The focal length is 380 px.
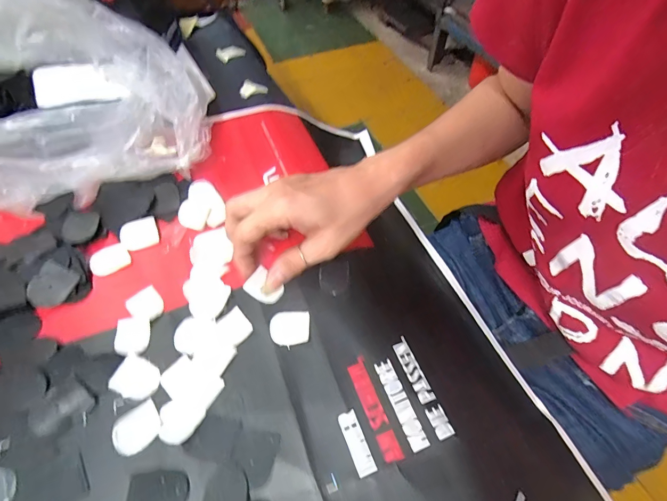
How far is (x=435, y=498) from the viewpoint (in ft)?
0.75

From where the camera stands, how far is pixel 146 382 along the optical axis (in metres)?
0.27

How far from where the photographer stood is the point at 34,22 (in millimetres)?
376

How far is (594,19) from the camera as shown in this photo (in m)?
0.20

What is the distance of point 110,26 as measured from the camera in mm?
379

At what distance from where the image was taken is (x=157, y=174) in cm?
36.4

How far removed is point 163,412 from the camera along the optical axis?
0.26 metres

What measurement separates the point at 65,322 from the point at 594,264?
38.4 centimetres

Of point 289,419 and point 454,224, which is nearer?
point 289,419

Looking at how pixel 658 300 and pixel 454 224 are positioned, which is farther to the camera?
pixel 454 224

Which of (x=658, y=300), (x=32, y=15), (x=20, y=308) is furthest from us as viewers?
(x=32, y=15)

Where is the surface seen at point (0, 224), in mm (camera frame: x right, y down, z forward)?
(-310, -24, 355)

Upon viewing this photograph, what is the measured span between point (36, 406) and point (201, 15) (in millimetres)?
612

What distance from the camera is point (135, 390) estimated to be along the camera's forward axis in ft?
0.86

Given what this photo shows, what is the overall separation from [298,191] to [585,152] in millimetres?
186

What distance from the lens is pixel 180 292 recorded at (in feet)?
1.01

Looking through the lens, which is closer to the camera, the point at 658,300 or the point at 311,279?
the point at 658,300

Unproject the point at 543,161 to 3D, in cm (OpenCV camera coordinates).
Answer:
(13.8, -5.8, 25.0)

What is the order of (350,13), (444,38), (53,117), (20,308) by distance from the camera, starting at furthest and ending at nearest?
(350,13) > (444,38) > (53,117) > (20,308)

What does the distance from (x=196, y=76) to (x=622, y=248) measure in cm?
44.9

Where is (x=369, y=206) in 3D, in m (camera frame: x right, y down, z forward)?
(0.028, -0.034, 0.291)

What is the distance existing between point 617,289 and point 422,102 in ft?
5.71

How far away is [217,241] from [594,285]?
0.955ft
